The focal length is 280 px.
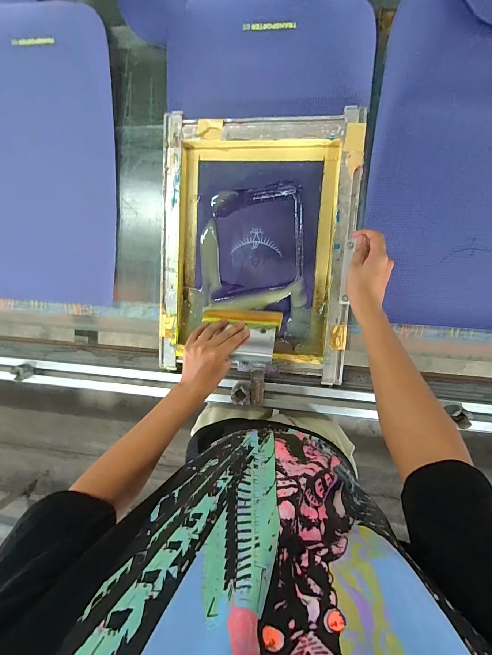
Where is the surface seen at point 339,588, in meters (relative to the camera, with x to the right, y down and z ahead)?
(0.067, 0.188, 0.204)

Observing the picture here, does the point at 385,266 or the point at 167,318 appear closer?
the point at 385,266

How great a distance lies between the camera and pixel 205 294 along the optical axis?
1.963ft

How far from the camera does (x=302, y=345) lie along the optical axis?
1.910ft

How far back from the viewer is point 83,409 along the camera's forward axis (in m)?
1.63

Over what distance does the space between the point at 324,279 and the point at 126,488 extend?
48.0 centimetres

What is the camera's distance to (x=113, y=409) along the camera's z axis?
1610 mm

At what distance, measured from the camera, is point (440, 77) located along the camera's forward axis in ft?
1.70

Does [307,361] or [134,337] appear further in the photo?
[134,337]

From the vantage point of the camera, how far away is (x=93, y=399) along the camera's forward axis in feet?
5.31

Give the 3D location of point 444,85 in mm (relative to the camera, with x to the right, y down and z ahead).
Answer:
(366, -446, 522)

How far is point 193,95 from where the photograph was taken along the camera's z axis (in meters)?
0.57

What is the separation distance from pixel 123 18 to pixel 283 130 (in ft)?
1.25

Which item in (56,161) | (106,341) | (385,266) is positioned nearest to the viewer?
(385,266)

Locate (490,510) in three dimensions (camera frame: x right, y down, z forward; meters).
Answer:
(0.235, 0.176, 0.273)

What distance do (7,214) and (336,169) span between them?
83.2 centimetres

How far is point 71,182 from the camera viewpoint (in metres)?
0.85

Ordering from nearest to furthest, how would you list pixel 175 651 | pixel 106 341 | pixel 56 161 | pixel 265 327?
pixel 175 651, pixel 265 327, pixel 56 161, pixel 106 341

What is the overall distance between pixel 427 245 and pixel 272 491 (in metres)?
0.60

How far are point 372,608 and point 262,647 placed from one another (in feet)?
0.25

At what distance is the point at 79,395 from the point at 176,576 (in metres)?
1.69

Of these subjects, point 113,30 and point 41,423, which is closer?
point 113,30

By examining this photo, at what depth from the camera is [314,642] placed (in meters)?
0.17
